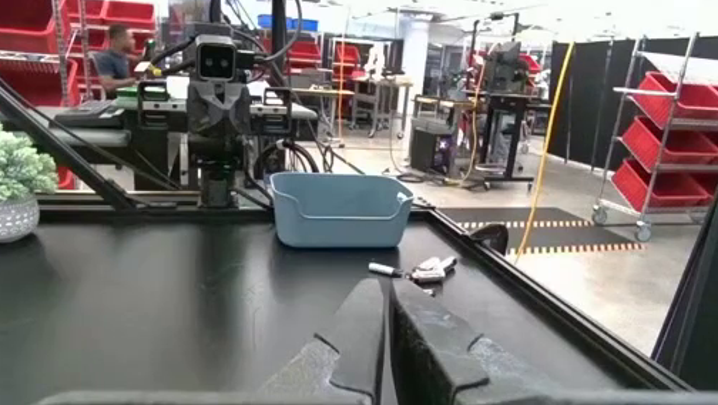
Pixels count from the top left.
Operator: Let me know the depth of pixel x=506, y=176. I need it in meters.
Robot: Approx. 5.286 m
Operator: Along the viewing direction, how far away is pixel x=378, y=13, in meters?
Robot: Approx. 5.256 m
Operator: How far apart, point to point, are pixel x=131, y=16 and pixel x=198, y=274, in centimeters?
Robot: Approx. 374.2 cm
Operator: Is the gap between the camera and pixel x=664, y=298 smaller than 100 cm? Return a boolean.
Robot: False
